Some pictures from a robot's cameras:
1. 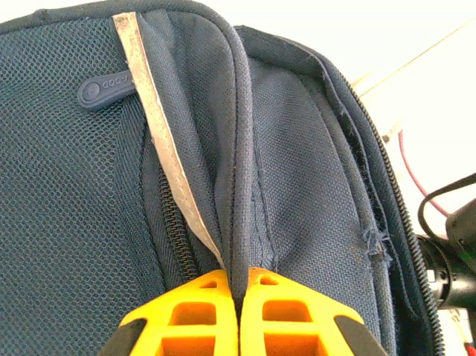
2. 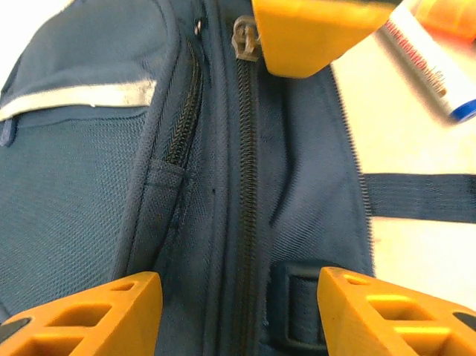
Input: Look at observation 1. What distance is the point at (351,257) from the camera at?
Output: Maybe 4.3 in.
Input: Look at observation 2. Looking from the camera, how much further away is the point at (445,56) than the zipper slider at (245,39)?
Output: 1.9 in, approximately.
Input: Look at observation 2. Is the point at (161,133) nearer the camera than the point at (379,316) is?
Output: No.
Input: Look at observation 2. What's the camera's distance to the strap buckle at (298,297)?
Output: I'd estimate 4.3 in.
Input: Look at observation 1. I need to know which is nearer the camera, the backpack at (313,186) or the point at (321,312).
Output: It looks like the point at (321,312) is nearer.
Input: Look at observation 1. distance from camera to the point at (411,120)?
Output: 30.3 in from the camera.
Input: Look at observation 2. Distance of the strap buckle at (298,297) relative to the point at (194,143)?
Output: Around 2.7 in, point to point.
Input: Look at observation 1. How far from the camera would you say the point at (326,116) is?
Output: It's 4.7 in away.
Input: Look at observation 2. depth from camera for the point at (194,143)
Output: Its depth is about 4.2 in.
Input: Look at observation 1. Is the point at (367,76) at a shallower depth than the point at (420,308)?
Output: No.
